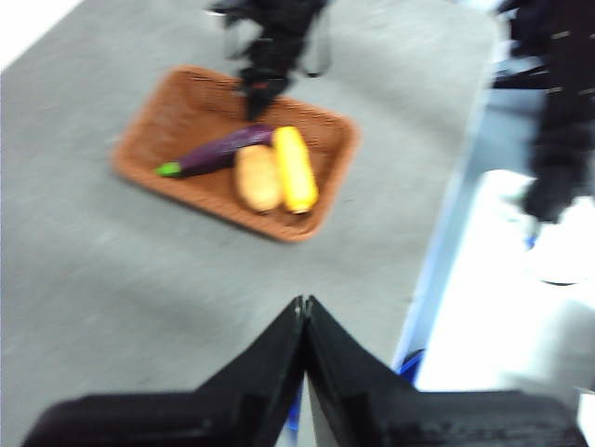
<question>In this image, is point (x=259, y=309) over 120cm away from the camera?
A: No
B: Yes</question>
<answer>A: No</answer>
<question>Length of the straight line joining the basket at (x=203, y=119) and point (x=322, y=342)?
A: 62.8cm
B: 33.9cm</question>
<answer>A: 62.8cm</answer>
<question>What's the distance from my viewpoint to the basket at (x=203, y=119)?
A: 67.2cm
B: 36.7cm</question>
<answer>A: 67.2cm</answer>
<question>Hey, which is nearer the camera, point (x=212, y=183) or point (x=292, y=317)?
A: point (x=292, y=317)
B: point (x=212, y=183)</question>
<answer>A: point (x=292, y=317)</answer>
